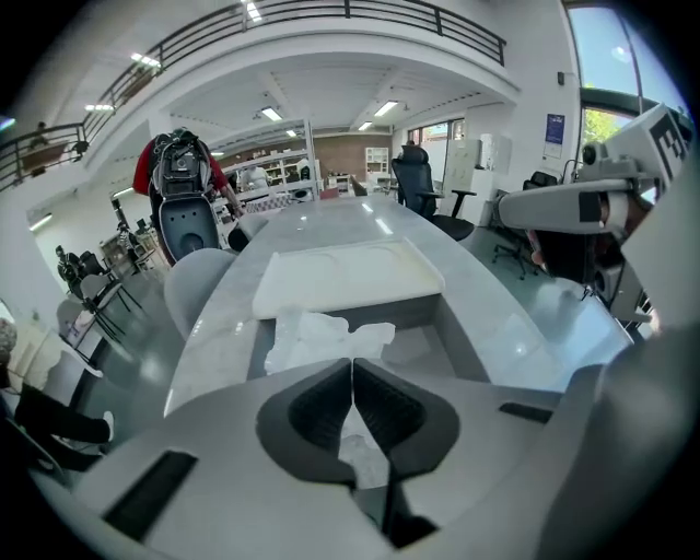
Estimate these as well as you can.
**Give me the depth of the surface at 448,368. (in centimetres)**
17.8 cm

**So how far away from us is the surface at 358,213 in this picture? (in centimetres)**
70.5 cm

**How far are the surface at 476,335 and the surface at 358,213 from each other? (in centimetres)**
64.3 cm

